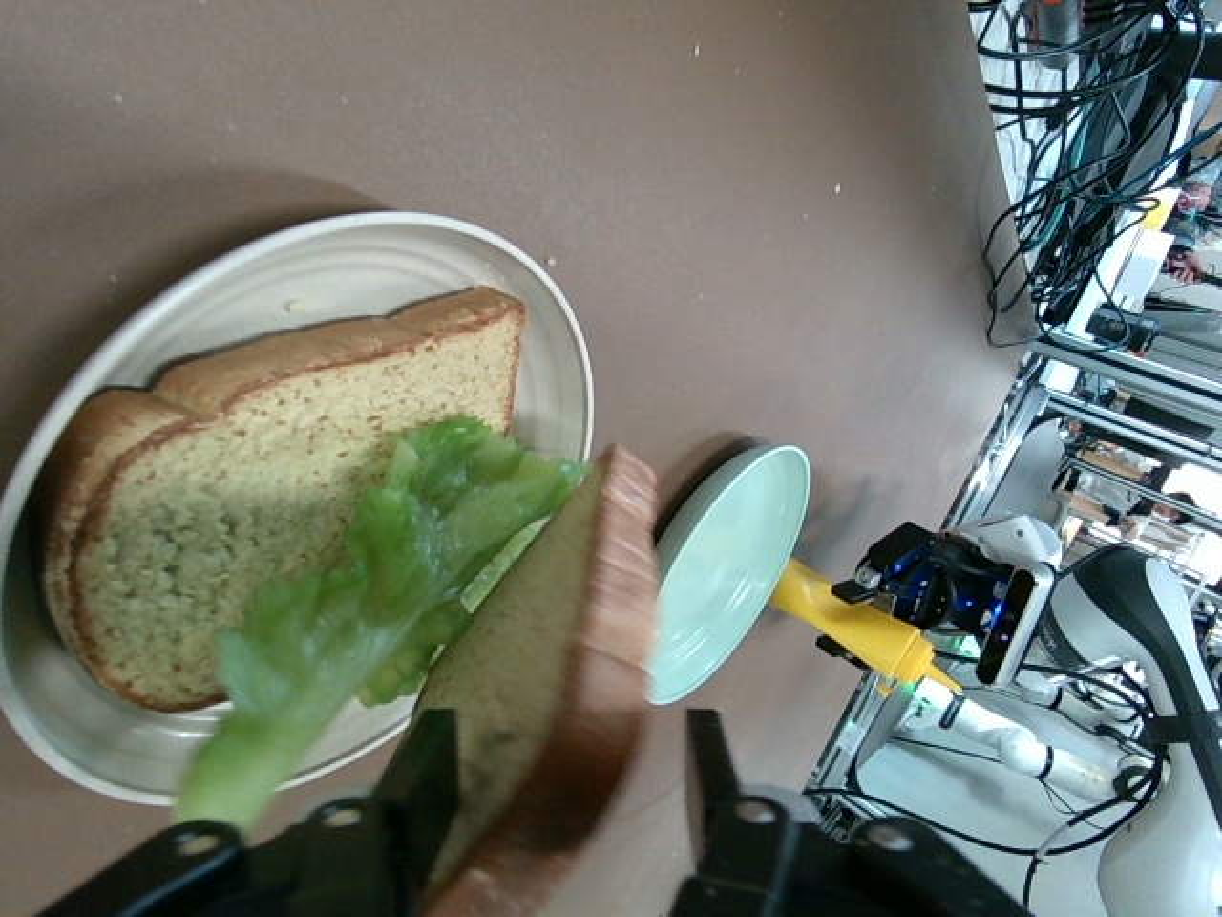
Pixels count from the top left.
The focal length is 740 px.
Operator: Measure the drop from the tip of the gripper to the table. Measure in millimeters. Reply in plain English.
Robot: I'd estimate 128 millimetres.
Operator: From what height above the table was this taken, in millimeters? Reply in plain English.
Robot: The camera is at 193 millimetres.
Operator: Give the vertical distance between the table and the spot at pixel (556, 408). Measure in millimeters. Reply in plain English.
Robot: It's 18 millimetres up.
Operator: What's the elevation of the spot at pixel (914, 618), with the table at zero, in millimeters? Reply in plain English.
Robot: Its height is 123 millimetres.
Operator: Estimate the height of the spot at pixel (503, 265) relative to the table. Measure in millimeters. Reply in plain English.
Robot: It's 22 millimetres up.
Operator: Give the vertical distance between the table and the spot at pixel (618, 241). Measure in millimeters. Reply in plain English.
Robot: Its height is 0 millimetres.
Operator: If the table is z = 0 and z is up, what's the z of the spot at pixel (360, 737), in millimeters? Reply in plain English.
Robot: It's 23 millimetres up.
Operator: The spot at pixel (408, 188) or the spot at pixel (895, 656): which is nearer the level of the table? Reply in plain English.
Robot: It's the spot at pixel (408, 188).
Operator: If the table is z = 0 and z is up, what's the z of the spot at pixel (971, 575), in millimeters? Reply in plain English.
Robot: It's 144 millimetres up.
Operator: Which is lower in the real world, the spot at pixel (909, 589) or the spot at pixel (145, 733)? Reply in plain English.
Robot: It's the spot at pixel (145, 733).
